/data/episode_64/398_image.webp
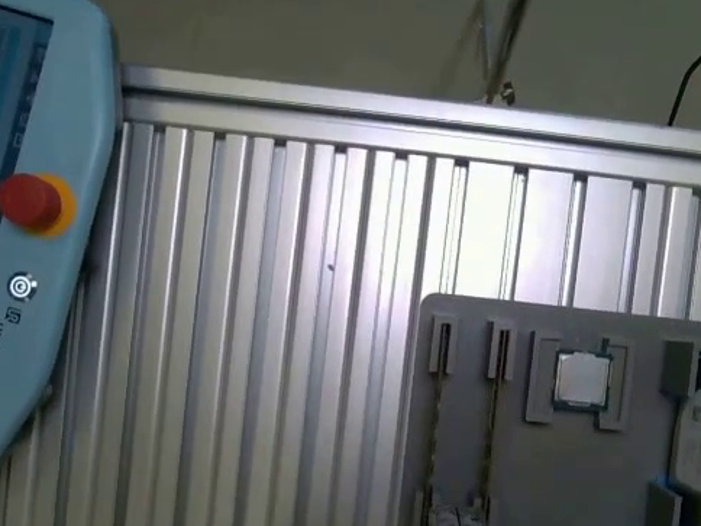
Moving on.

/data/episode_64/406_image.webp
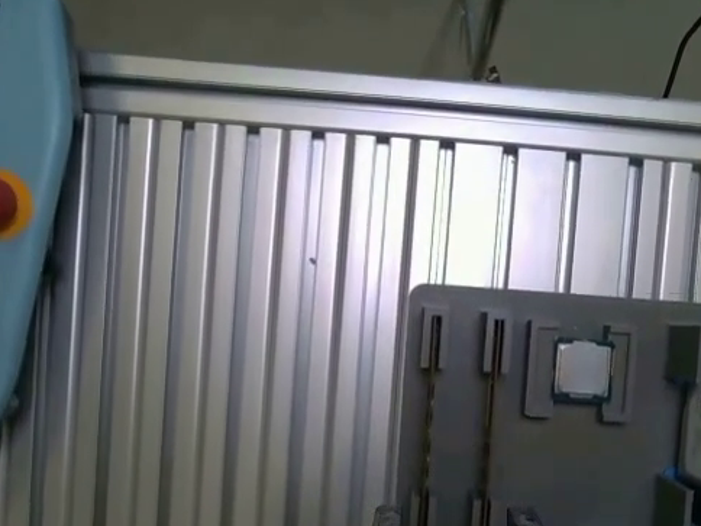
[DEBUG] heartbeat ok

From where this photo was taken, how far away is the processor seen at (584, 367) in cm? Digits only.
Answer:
33.8
